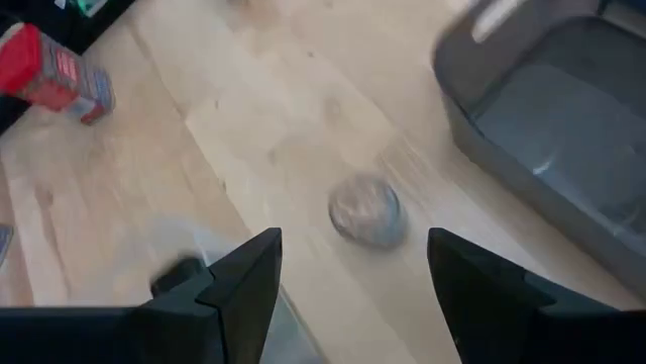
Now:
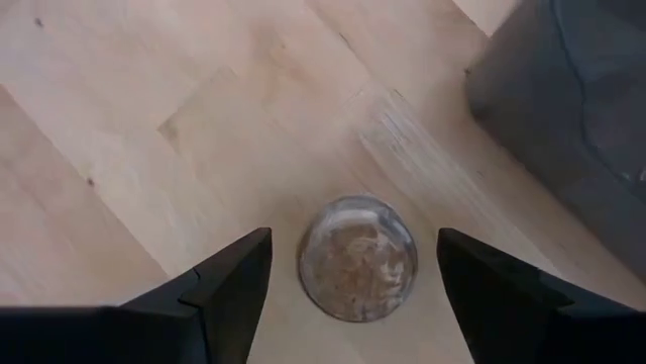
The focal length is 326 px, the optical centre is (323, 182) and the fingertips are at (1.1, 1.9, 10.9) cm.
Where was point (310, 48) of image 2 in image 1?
[356, 109]
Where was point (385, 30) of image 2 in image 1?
[402, 100]
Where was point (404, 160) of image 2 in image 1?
[409, 170]
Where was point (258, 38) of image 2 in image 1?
[326, 104]
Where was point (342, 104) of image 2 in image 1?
[374, 141]
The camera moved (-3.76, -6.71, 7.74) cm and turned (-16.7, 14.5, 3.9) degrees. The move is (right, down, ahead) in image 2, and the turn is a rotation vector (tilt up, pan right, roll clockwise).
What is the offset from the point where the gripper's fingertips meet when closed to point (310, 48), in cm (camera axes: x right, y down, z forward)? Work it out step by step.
In image 1: (356, 109)
Lens distortion: small
Corrected for the turn = (356, 109) rotated by (16.7, -14.5, -3.9) degrees = (262, -2)
Shift in y = -2 − 48 = -50 px
Pixels from centre = -2 − 182 = -184 px
Depth = (focal length × move down − pixels from centre × move ahead) ÷ shift = (326 × (-6.71) − (-184) × 7.74) ÷ (-50) = (-2187.46 − (-1424.16)) ÷ (-50) = -763.3 ÷ (-50) = 15.3 cm
Right of the camera = (x − centre x) × depth ÷ focal length = (310 − 323) × 15.3 ÷ 326 = -0.6 cm
Down from the camera = (y − centre y) × depth ÷ focal length = (48 − 182) × 15.3 ÷ 326 = -6.3 cm
Offset = (right, down, depth) − fingertips = (-0.6, -6.3, 15.3) − (1.1, 1.9, 10.9) = (-1.7, -8.2, 4.4) cm
Would closing now pinch that exact spot? no
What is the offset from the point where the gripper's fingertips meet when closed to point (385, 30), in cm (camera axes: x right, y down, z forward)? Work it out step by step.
In image 1: (402, 100)
Lens distortion: small
Corrected for the turn = (402, 100) rotated by (16.7, -14.5, -3.9) degrees = (312, -12)
Shift in x = 312 − 385 = -73 px
Pixels from centre = 312 − 323 = -11 px
Depth = (focal length × move right − pixels from centre × move ahead) ÷ shift = (326 × (-3.76) − (-11) × 7.74) ÷ (-73) = (-1225.76 − (-85.14)) ÷ (-73) = -1140.62 ÷ (-73) = 15.6 cm
Right of the camera = (x − centre x) × depth ÷ focal length = (385 − 323) × 15.6 ÷ 326 = 3.0 cm
Down from the camera = (y − centre y) × depth ÷ focal length = (30 − 182) × 15.6 ÷ 326 = -7.3 cm
Offset = (right, down, depth) − fingertips = (3.0, -7.3, 15.6) − (1.1, 1.9, 10.9) = (1.9, -9.2, 4.7) cm
Would closing now pinch that exact spot? no
